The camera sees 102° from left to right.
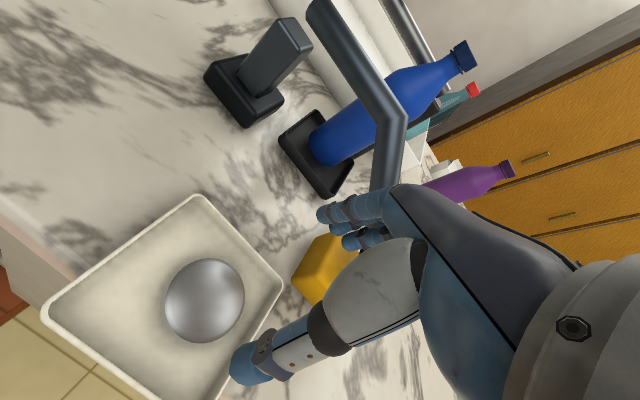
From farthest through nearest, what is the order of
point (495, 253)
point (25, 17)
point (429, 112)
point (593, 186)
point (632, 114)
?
point (593, 186) > point (632, 114) > point (429, 112) > point (25, 17) > point (495, 253)

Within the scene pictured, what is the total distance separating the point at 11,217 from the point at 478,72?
2.97 m

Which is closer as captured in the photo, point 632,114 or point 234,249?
point 234,249

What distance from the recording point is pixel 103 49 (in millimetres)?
244

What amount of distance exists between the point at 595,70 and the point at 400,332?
221.0cm

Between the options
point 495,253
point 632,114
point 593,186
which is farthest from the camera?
point 593,186

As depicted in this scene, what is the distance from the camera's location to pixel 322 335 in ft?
0.28

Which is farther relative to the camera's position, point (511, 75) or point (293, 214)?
point (511, 75)

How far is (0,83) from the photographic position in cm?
18.4

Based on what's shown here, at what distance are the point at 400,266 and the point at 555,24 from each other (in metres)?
2.97

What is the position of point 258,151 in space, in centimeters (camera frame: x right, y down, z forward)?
(-8.1, -6.4, 34.1)

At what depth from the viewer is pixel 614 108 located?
1.67 m

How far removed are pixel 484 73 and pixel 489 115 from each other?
37.5 cm

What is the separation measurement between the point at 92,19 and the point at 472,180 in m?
0.63

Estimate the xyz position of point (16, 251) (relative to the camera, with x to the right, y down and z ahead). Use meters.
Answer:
(-0.373, 0.063, 0.318)

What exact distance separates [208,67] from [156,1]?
0.10 meters

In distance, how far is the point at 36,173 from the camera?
0.18m

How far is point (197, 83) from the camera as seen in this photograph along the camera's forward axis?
0.31 m

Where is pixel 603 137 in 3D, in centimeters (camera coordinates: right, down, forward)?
(193.9, -42.7, 177.0)

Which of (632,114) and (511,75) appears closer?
(632,114)

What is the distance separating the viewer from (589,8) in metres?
1.89

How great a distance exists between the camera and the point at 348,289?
3.19 inches

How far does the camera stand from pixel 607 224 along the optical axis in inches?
80.95
